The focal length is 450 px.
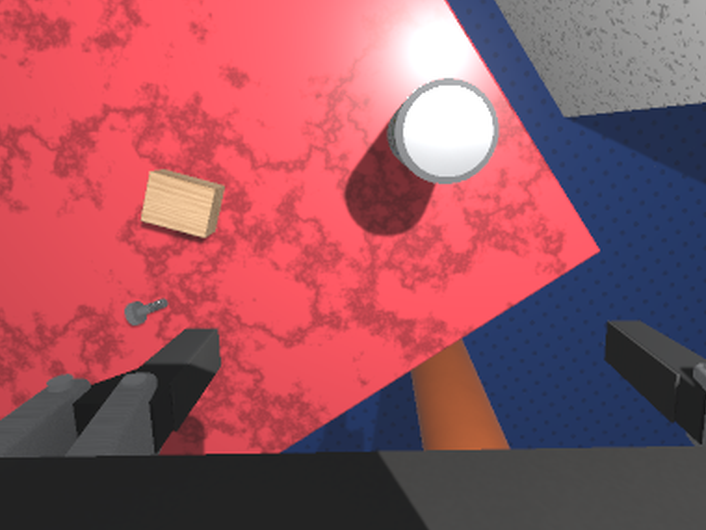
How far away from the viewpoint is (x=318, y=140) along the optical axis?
1.144 ft

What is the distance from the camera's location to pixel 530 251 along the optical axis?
36.6cm

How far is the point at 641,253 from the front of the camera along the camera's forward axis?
970 mm

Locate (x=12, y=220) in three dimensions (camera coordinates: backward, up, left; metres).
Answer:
(-0.380, 0.040, 0.279)

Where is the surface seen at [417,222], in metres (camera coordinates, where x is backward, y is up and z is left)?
(-0.363, 0.037, -0.055)

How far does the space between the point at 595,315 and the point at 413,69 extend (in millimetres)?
899

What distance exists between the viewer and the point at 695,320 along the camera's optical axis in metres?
1.008

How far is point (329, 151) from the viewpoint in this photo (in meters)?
0.351

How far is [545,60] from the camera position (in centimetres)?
80.7

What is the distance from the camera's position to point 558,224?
1.174 ft

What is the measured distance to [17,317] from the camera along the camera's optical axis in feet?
1.328

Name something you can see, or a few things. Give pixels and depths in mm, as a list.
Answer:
- can [444,131]: 215 mm
- block [183,203]: 343 mm
- bolt [142,311]: 383 mm
